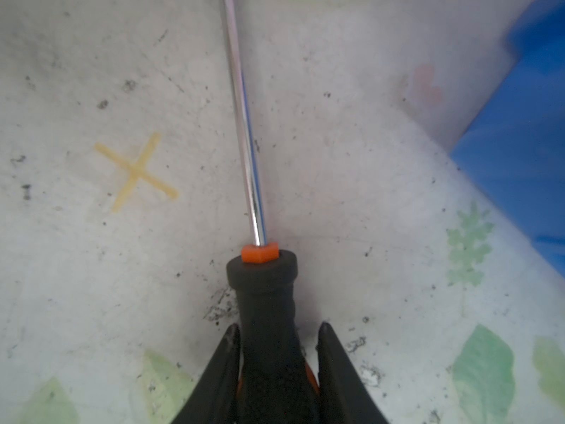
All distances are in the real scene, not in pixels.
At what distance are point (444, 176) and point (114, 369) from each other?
0.154 metres

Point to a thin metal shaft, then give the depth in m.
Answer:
(247, 147), 0.091 m

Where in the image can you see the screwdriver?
(263, 290)

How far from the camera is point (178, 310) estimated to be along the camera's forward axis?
9.8cm

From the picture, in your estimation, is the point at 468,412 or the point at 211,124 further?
the point at 468,412

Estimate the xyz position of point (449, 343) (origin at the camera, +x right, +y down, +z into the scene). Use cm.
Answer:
(7.5, 5.5, 10.8)

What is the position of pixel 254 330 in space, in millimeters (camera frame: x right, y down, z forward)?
(-9, 37, 80)

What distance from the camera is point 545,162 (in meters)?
0.062

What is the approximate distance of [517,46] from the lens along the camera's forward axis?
0.090 metres

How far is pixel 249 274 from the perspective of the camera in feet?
0.260

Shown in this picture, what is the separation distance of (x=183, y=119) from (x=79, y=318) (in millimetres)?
83

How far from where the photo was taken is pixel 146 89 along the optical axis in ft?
0.290

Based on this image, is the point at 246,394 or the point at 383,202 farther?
the point at 383,202

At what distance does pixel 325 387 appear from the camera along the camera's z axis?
7.8 cm

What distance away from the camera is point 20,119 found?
0.086 meters

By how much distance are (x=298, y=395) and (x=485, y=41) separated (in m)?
0.143

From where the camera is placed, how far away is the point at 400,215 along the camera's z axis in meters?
0.100

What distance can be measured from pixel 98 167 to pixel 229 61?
2.46 inches
